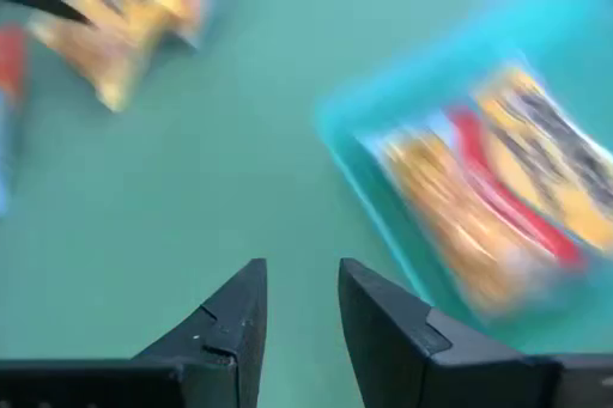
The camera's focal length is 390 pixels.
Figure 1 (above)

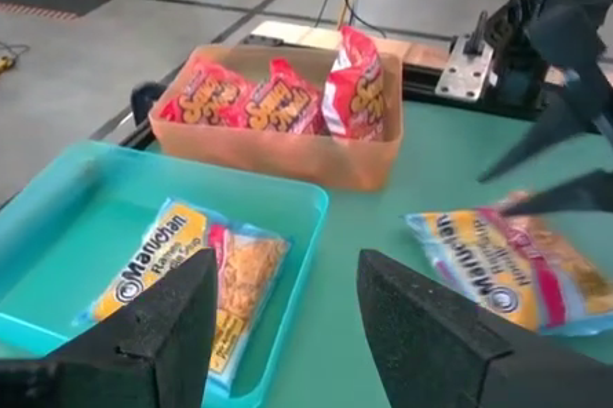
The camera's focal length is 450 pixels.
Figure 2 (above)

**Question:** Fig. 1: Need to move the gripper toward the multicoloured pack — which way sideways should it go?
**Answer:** right

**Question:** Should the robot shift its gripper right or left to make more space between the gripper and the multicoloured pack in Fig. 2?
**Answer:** left

